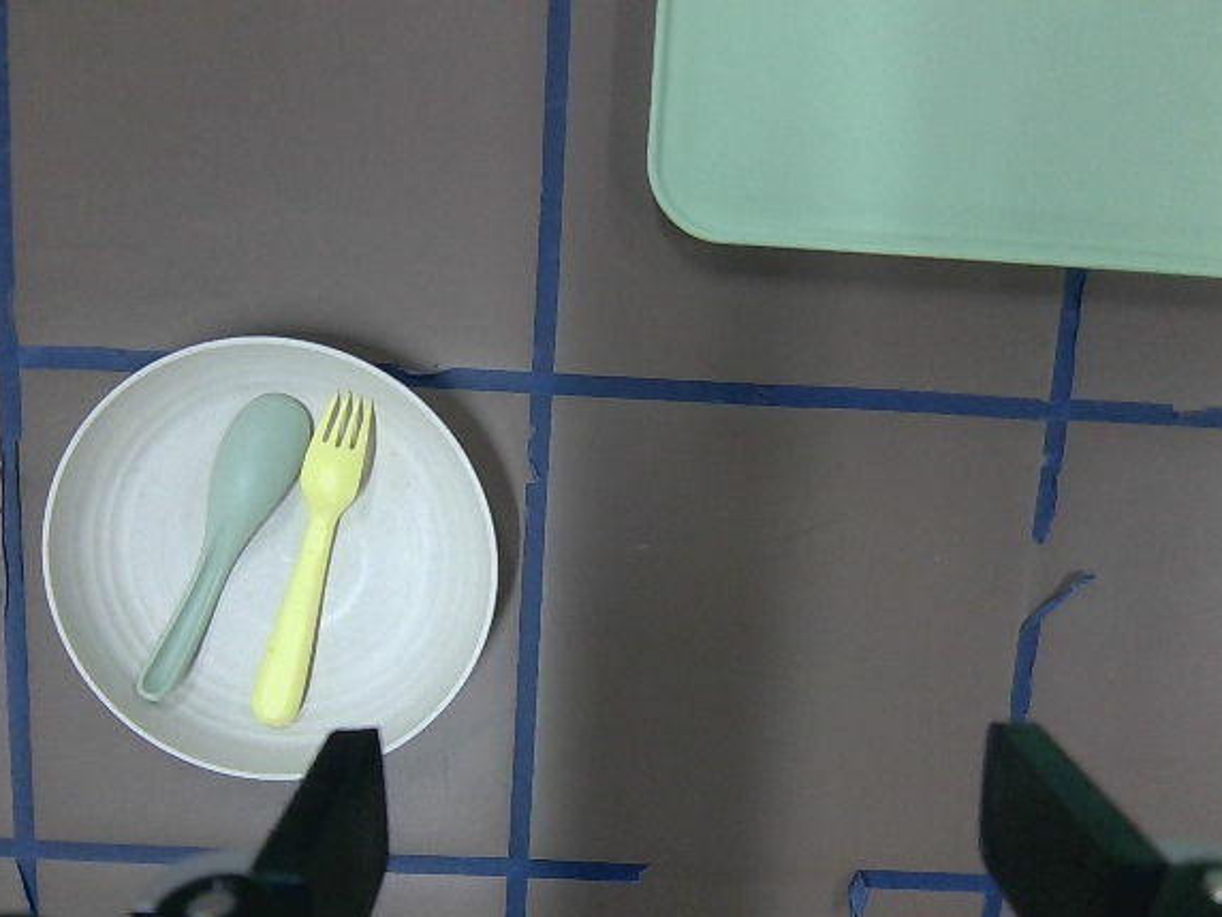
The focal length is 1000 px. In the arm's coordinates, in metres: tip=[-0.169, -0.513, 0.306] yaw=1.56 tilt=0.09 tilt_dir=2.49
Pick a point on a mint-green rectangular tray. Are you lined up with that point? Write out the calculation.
Mint-green rectangular tray: at (1064, 133)
Spot straight below the gripper: (615, 502)
Offset right in the image ≈ 0.199 m
Offset up in the image ≈ 0.159 m
Image right, in the arm's axes = (cos(yaw), sin(yaw)) = (cos(1.56), sin(1.56)) = (0.011, 1.000)
Image up, in the arm's axes = (-sin(yaw), cos(yaw)) = (-1.000, 0.011)
Move = offset right × image right + offset up × image up = 0.199 × (0.011, 1.000) + 0.159 × (-1.000, 0.011) = (-0.157, 0.201) m
Goal = tip + move = (-0.169, -0.513) + (-0.157, 0.201) = (-0.326, -0.312) m
Length of the move = √((-0.157)² + 0.201²) = 0.255 m
Lined up (within 0.02 m)? 0.255 ≥ 0.02, so no
